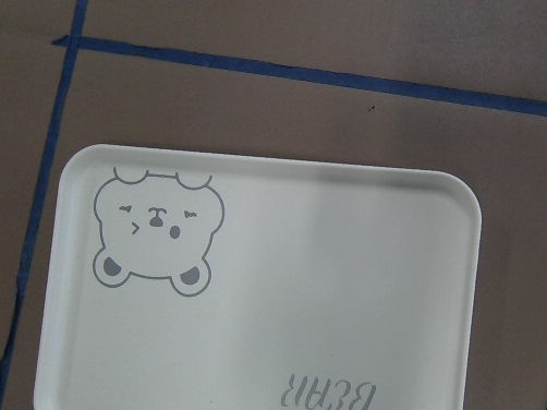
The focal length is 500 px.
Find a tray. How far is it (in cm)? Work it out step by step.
Pixel: (257, 316)
Edge pixels: (46, 298), (468, 342)
Size in pixels = √((468 − 46)² + (342 − 298)²) = 424 px
Physical size ≈ 31.1 cm
Depth = focal length × physical size / size in pixels = 500 × 31.1 / 424 = 36.7 cm
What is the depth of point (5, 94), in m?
0.398
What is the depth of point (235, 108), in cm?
37.3
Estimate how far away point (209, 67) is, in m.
0.377
